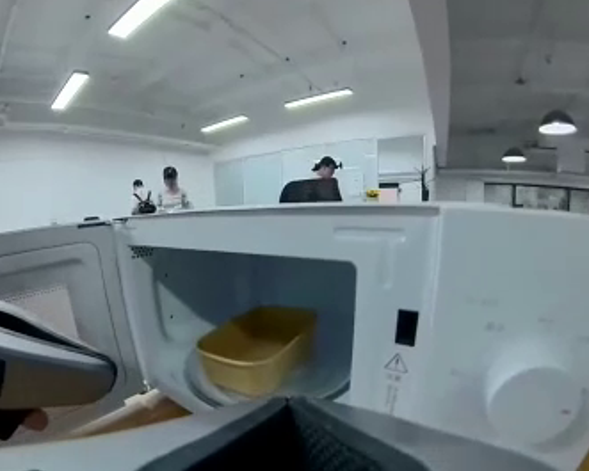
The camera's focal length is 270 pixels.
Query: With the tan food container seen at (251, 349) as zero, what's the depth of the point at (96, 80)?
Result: 11.6 feet.
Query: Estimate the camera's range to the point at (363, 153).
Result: 17.1 feet.
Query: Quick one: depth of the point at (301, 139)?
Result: 18.5 feet.
